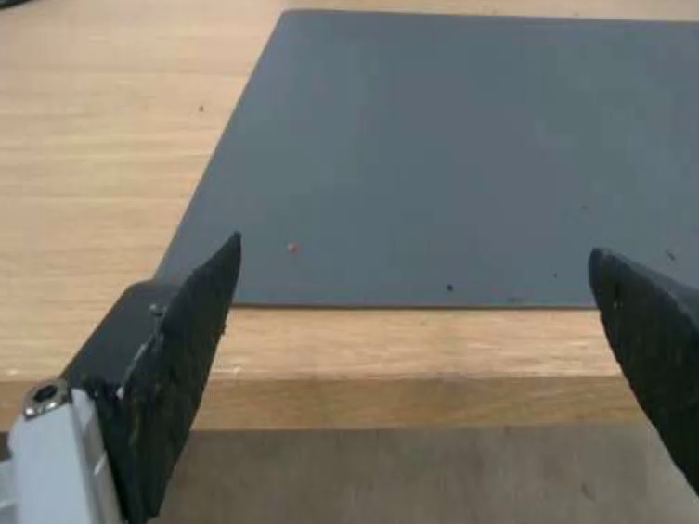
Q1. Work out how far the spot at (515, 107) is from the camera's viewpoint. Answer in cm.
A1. 31.3 cm

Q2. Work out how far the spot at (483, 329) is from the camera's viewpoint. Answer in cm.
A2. 17.9 cm

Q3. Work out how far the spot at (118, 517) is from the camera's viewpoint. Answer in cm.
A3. 8.0 cm

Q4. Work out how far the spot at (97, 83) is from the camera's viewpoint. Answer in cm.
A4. 35.6 cm

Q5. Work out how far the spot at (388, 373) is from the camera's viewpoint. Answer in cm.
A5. 17.0 cm

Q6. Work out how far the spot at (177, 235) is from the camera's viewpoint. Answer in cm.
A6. 21.8 cm

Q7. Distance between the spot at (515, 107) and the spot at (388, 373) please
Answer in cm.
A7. 21.0 cm

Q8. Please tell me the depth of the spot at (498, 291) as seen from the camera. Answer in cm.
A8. 18.8 cm

